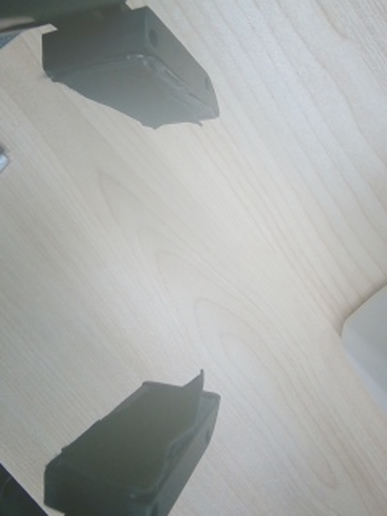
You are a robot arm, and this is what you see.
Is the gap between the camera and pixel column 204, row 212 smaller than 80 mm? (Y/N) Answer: N
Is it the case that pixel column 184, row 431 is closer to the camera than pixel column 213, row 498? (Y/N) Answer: Y
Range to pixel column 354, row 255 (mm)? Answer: 174
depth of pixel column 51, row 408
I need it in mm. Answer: 185
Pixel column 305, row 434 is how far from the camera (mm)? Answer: 192
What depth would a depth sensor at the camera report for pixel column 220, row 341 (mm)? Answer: 181
